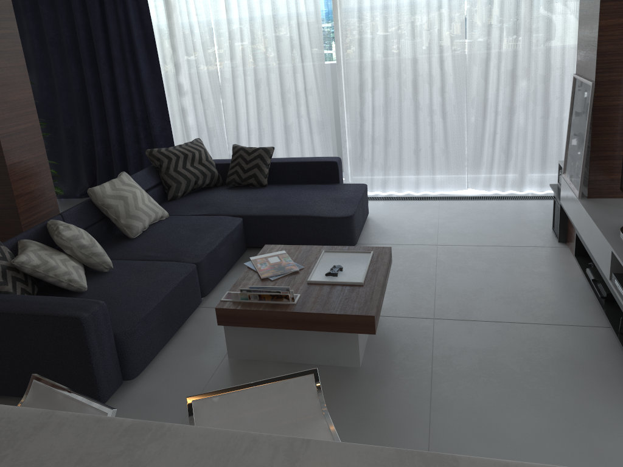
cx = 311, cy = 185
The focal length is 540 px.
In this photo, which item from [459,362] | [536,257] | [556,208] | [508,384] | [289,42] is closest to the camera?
[508,384]

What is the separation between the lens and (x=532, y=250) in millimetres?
3800

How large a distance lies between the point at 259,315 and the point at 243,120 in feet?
10.5

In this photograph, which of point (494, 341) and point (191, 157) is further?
point (191, 157)

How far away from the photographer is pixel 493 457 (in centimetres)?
207

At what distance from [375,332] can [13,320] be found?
1.68 m

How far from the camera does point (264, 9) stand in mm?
5138

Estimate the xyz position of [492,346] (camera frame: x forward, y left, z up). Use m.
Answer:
(2.75, -0.93, -0.82)

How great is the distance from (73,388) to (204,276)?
1.09 metres

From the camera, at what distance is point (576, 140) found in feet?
11.2

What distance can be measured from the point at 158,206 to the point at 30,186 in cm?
127

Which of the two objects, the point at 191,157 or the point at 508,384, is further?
the point at 191,157

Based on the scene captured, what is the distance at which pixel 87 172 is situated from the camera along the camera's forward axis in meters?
6.04

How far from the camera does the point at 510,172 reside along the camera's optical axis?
4985mm

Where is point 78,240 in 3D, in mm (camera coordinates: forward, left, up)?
(3164, 1370, -324)

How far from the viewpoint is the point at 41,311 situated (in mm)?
2458

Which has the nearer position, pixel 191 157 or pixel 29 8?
pixel 191 157

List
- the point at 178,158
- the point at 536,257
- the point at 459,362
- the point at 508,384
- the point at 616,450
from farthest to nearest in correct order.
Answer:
the point at 178,158, the point at 536,257, the point at 459,362, the point at 508,384, the point at 616,450

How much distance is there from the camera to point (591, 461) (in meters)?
2.01

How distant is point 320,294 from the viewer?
2.72 metres

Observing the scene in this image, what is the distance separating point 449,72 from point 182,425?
4231 mm

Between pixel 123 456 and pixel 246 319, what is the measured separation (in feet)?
4.81

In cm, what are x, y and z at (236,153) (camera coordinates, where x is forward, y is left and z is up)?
(487, 68, 29)
